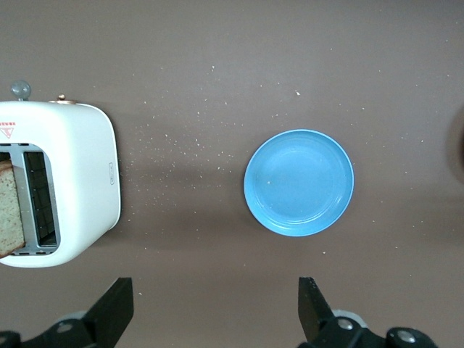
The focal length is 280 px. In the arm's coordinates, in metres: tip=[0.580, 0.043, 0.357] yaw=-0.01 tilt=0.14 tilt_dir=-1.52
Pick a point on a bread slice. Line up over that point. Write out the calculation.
Bread slice: at (11, 233)
Going straight down, the gripper lands at: (227, 166)
Offset right in the image ~ -0.269 m
Offset up in the image ~ -0.045 m
Image right, in the arm's axes = (cos(yaw), sin(yaw)) = (cos(-0.01), sin(-0.01)) = (1.000, -0.010)
Image up, in the arm's axes = (-sin(yaw), cos(yaw)) = (0.010, 1.000)
Move = offset right * image right + offset up * image up = -0.269 * (1.000, -0.010) + (-0.045) * (0.010, 1.000) = (-0.269, -0.042) m
Goal = tip + move = (0.580, 0.043) + (-0.269, -0.042) = (0.311, 0.001) m
Length of the move = sqrt((-0.269)**2 + (-0.042)**2) = 0.272 m
Lined up already (within 0.02 m)? 0.272 >= 0.02, so no
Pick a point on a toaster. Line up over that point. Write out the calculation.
Toaster: at (59, 145)
Going straight down, the gripper lands at: (227, 166)
Offset right in the image ~ -0.205 m
Offset up in the image ~ 0.062 m
Image right, in the arm's axes = (cos(yaw), sin(yaw)) = (cos(-0.01), sin(-0.01)) = (1.000, -0.010)
Image up, in the arm's axes = (-sin(yaw), cos(yaw)) = (0.010, 1.000)
Move = offset right * image right + offset up * image up = -0.205 * (1.000, -0.010) + 0.062 * (0.010, 1.000) = (-0.204, 0.064) m
Goal = tip + move = (0.580, 0.043) + (-0.204, 0.064) = (0.376, 0.107) m
Length of the move = sqrt((-0.204)**2 + 0.064**2) = 0.214 m
Lined up already (within 0.02 m)? 0.214 >= 0.02, so no
